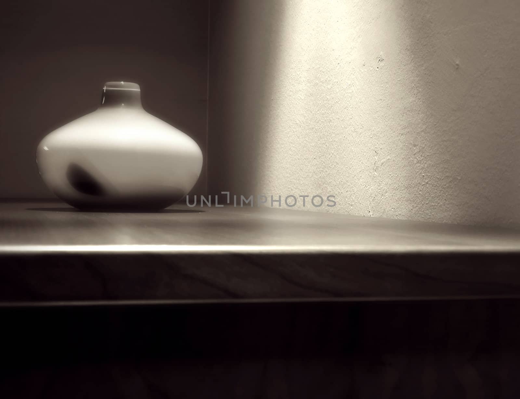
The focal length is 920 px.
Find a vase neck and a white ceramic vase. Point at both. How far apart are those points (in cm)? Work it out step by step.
Vase neck: pixel (121, 95), depth ≈ 144.3 cm
White ceramic vase: pixel (119, 156), depth ≈ 131.6 cm
Offset in the image plane ≈ 10.3 cm
Depth offset = 144.3 − 131.6 = 12.7 cm
Total distance = √(offset in the image plane² + depth offset²) = √(10.3² + 12.7²) = 16.4 cm
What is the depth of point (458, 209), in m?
1.255
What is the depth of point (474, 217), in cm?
122.4
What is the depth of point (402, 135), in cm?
138.6
